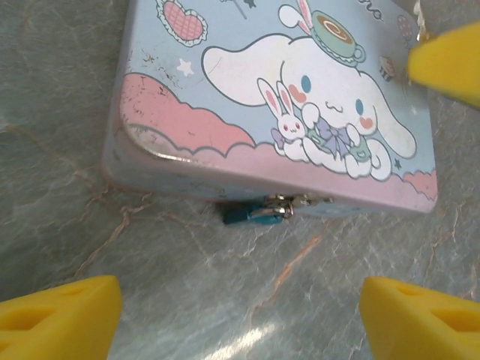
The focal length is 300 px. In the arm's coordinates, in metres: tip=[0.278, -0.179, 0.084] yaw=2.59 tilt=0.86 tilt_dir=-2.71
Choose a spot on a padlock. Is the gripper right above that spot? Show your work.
Padlock: pixel (252, 214)
Where the gripper would land: (165, 275)
Error right in the image ≈ 0.036 m
Error up in the image ≈ 0.031 m
Image right, in the arm's axes = (cos(yaw), sin(yaw)) = (cos(2.59), sin(2.59)) = (-0.852, 0.524)
Image up, in the arm's axes = (-sin(yaw), cos(yaw)) = (-0.524, -0.852)
Move = error right × image right + error up × image up = 0.036 × (-0.852, 0.524) + 0.031 × (-0.524, -0.852) = (-0.047, -0.008) m
Goal = tip + move = (0.278, -0.179) + (-0.047, -0.008) = (0.231, -0.187) m
Length of the move = √((-0.047)² + (-0.008)²) = 0.048 m
Lined up (within 0.02 m)? 0.048 ≥ 0.02, so no
